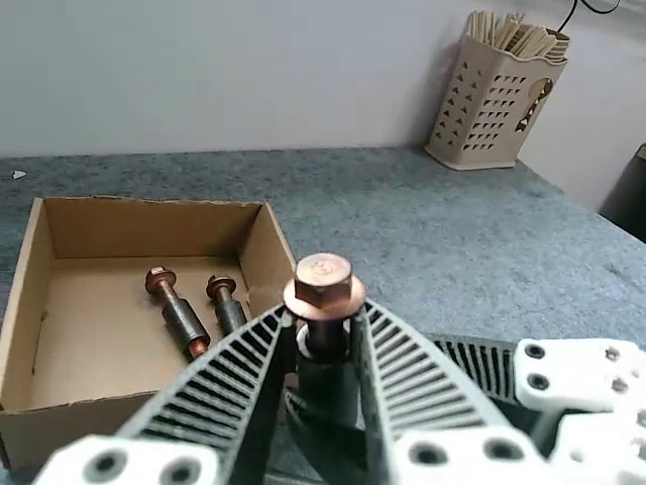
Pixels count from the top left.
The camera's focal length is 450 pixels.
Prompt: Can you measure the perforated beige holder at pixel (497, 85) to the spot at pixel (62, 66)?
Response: 0.479 m

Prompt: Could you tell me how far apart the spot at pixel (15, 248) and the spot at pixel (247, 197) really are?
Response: 0.196 m

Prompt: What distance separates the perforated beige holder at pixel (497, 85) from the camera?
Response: 0.571 m

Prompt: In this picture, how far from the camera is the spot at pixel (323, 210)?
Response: 0.463 m

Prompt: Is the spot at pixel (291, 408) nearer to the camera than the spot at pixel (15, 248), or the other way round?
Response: the spot at pixel (291, 408)

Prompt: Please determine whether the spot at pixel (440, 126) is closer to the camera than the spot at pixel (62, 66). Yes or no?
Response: no

